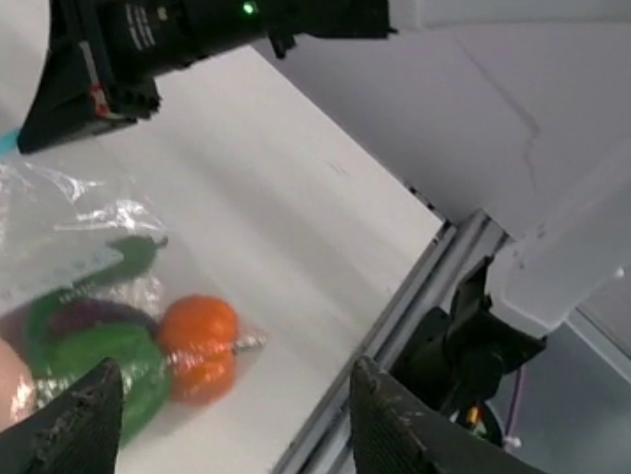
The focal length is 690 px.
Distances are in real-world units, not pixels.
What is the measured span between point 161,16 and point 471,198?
1.828 ft

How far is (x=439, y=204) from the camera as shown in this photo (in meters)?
0.897

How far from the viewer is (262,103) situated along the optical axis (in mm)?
787

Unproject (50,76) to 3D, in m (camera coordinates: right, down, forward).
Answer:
(-0.180, -0.109, 0.455)

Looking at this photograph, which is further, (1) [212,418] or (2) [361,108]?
(2) [361,108]

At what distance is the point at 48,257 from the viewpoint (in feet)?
1.705

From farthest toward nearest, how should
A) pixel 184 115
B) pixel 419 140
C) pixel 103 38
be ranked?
1. pixel 419 140
2. pixel 184 115
3. pixel 103 38

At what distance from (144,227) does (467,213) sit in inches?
18.15

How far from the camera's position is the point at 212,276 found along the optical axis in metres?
0.601

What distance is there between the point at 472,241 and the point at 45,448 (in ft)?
2.598

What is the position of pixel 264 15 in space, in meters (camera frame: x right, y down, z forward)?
(-0.031, -0.131, 0.411)

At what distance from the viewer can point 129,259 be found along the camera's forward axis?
560mm

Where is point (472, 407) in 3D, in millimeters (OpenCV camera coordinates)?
(151, 165, 672)

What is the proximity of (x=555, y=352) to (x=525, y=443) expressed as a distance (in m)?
0.150

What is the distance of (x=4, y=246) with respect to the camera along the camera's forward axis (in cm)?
50.4

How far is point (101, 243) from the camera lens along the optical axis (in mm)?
555

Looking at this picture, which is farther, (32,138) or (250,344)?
(250,344)

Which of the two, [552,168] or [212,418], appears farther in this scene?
[552,168]

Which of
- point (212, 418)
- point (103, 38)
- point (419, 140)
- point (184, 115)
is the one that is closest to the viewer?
point (103, 38)

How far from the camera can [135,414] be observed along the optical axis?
435 mm

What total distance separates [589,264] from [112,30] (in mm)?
353

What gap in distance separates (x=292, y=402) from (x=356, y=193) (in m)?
0.292

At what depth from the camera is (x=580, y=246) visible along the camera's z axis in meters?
0.479
